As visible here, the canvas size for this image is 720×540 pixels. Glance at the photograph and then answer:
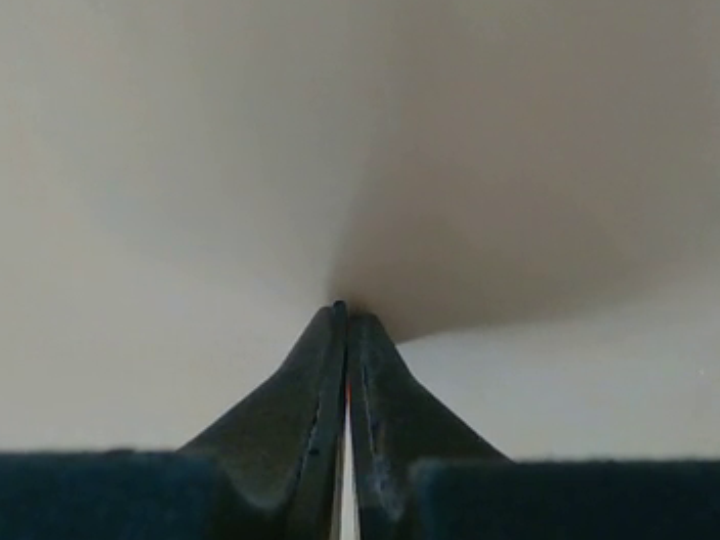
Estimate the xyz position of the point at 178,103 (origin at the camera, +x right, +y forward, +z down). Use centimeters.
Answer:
(-3.1, 13.4, -2.8)

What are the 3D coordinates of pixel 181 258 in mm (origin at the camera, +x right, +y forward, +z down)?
(-34, 154, -2)

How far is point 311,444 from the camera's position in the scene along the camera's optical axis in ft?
0.283

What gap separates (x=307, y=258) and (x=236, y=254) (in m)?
0.014

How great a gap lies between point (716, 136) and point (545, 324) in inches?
1.70

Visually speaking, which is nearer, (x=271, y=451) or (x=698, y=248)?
(x=271, y=451)

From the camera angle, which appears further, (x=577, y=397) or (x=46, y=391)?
(x=46, y=391)

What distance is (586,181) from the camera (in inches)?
4.82

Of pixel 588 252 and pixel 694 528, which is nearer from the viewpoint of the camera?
pixel 694 528

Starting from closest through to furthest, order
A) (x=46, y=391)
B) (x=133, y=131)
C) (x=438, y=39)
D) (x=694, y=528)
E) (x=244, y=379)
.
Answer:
(x=694, y=528)
(x=438, y=39)
(x=133, y=131)
(x=244, y=379)
(x=46, y=391)

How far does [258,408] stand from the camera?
98 mm

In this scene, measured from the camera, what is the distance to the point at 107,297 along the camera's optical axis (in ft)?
0.542

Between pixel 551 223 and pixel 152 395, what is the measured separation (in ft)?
0.322

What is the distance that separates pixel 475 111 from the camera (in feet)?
0.396

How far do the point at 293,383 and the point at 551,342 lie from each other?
5.5 centimetres

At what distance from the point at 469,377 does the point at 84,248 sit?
0.079m

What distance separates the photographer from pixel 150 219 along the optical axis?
15.0 cm

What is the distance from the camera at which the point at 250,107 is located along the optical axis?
0.131 meters

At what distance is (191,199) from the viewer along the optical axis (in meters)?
0.145

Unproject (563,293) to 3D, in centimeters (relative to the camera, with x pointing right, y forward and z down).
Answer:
(3.4, 13.5, 0.4)

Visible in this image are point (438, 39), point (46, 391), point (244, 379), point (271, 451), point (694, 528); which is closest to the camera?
point (694, 528)

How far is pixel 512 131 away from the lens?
0.121 m

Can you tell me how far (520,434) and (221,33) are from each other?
0.301 ft
